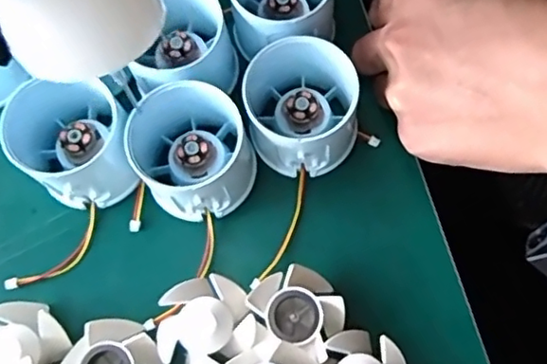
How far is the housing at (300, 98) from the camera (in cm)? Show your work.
Edges: (294, 36), (294, 177)
Actual span ≈ 6.9 cm
Span in pixels = 177 - 36 = 141 px
Focal length ≈ 610 px
Depth = focal length * actual span / span in pixels = 610 * 6.9 / 141 = 29.9 cm
